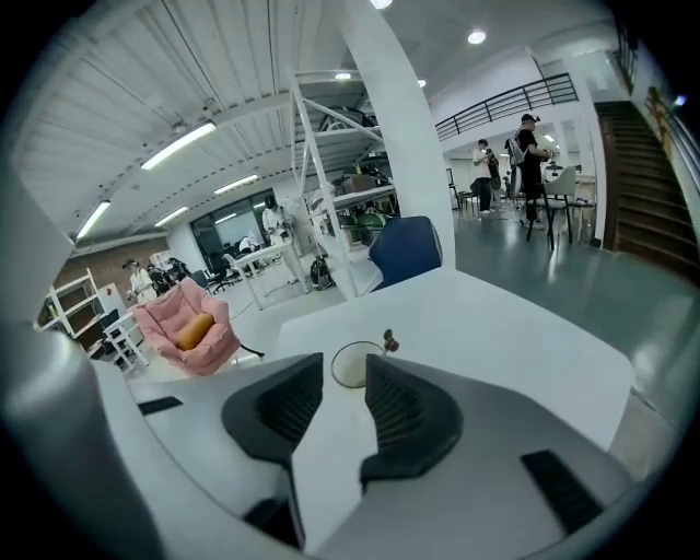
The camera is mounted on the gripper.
Can you tell how far the spot at pixel 429,346 is from the camera? Answer: about 31 cm
Point to the cup, then give the depth in cm. Don't guess: give 'n/a' if it isn't shown. Answer: 350,374, 20 cm
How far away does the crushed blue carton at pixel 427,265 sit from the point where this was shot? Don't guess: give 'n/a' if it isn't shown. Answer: n/a
At which pixel can you see a white desk, and how far away, in cm? Don't guess: give 'n/a' if it isn't shown. Answer: 492,328, 27 cm
